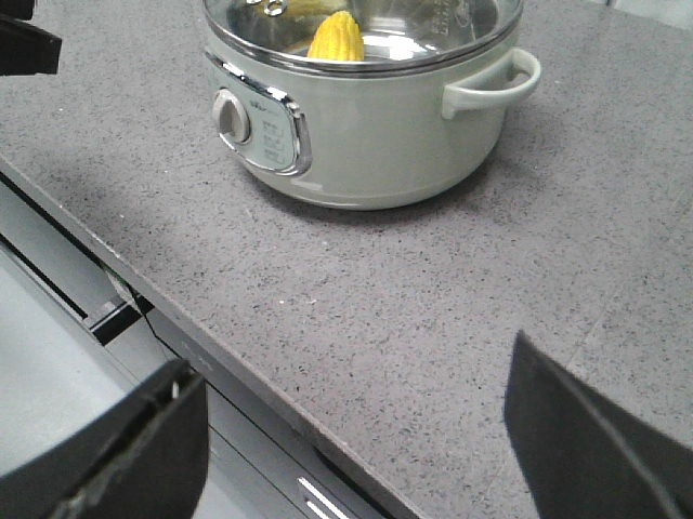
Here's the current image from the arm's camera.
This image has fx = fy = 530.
Going from the round knob at pixel (230, 114) to the corn at pixel (338, 40) in camera left/right, up/down and forward/back terms: 76 mm to the right, 76 mm up and 63 mm forward.
The side of the image the round knob must move toward to reach the pot at pixel (379, 132) is the right.
Sliding the pot at pixel (379, 132) over to the corn would move it in the image in this vertical direction: up.
